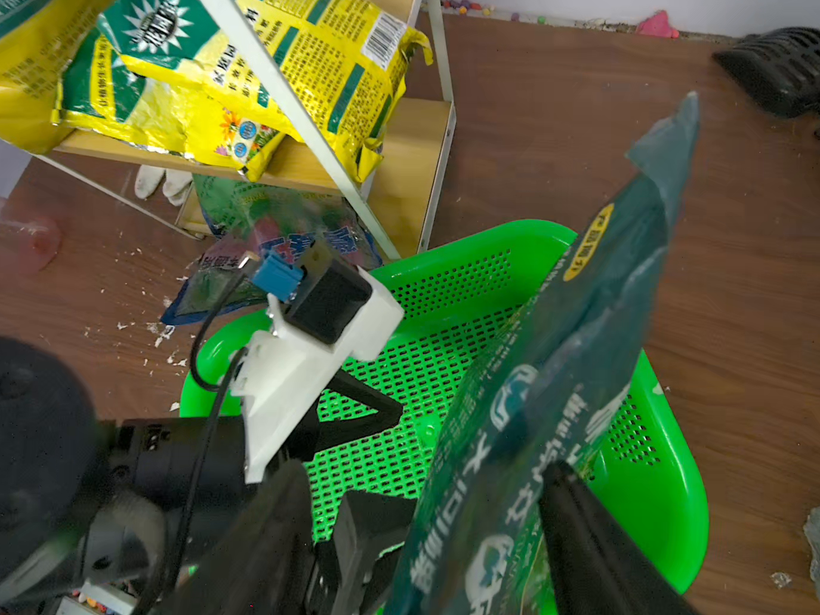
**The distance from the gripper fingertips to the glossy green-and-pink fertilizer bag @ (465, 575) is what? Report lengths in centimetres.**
About 2 centimeters

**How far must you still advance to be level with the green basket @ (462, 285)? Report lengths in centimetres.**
About 25 centimeters

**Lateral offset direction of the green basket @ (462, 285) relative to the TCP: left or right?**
Right

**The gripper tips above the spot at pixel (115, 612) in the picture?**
Yes

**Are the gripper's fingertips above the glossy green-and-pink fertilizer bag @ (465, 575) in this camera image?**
Yes

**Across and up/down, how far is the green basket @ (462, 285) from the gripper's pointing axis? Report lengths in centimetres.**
Right 3 centimeters, then down 9 centimeters

